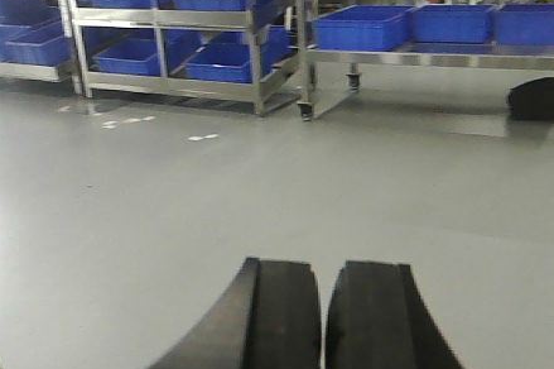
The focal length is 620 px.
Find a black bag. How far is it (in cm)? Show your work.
Position in the image: (550, 99)
Endpoints: (544, 78), (544, 120)
Apparent span = 120 - 78 = 42 px
Real span ≈ 20.3 cm
Distance from the camera = focal length * real span / apparent span = 620 * 20.3 / 42 = 299.7 cm
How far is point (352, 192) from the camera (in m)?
2.366
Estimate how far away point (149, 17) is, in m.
3.469
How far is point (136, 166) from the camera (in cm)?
275.1
